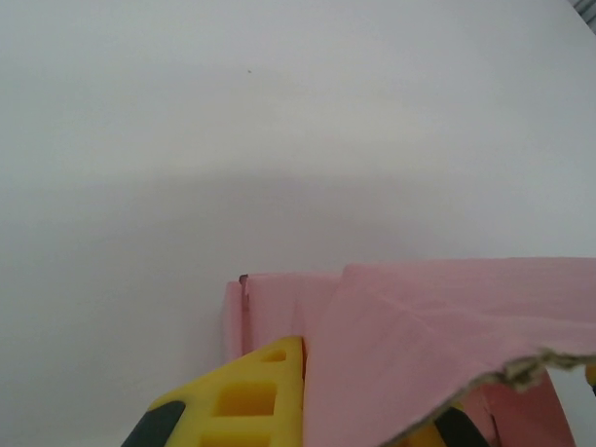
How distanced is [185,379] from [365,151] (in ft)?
0.64

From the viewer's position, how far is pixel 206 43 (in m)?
0.27

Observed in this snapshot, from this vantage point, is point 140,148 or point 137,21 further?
point 137,21

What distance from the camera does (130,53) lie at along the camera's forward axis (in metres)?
0.24

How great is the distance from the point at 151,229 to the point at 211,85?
0.379 ft

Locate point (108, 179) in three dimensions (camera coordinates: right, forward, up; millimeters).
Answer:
(-101, 201, 23)

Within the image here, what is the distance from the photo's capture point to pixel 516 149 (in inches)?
14.06

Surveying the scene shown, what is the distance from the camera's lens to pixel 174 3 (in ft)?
0.92

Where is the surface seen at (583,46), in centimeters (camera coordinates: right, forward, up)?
(40.2, 53.9, 24.9)

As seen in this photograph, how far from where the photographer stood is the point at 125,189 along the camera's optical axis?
202 millimetres

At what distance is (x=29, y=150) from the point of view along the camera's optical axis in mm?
192

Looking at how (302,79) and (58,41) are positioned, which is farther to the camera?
(302,79)

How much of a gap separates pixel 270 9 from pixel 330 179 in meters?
0.17

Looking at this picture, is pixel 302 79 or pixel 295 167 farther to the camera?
pixel 302 79

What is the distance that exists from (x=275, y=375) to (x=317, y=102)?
24.7 cm

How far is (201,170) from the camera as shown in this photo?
0.735 feet

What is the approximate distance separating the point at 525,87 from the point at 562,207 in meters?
0.16

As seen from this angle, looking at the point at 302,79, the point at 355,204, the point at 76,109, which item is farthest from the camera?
the point at 302,79

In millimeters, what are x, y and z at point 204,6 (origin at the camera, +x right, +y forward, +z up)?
(-73, 290, 168)

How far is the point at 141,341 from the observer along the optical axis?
172 mm

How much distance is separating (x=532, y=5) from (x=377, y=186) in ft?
1.56

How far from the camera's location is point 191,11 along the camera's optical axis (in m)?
0.28

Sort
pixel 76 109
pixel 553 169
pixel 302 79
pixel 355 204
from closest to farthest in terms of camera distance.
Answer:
pixel 76 109
pixel 355 204
pixel 302 79
pixel 553 169
